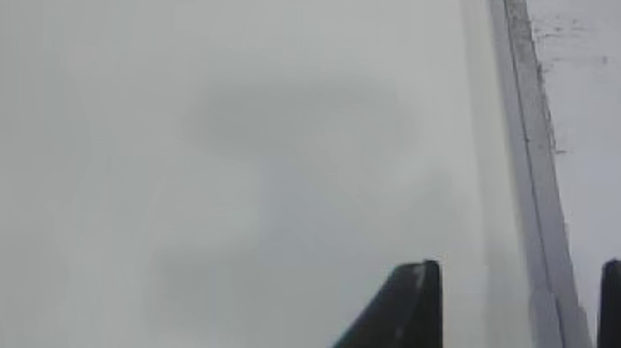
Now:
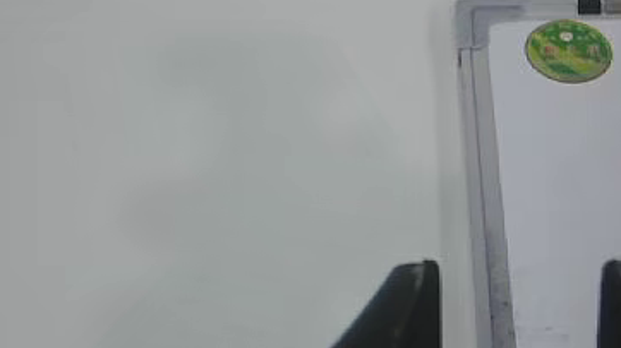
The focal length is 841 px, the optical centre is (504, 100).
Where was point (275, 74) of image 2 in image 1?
out of view
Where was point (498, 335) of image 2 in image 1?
out of view
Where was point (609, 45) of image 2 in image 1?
out of view
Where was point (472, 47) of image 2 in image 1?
out of view
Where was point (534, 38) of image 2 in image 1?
out of view
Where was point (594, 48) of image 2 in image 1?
out of view
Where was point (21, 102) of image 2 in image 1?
out of view
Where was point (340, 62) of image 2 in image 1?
out of view
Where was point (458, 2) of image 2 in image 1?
out of view
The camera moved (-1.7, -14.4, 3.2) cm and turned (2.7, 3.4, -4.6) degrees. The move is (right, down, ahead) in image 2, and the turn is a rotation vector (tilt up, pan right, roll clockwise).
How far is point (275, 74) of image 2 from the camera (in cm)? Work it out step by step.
Match in image 1: out of view, so can't triangulate
Depth ≈ 49.8 cm
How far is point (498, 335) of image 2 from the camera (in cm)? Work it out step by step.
Match in image 1: out of view, so can't triangulate
Depth ≈ 39.5 cm
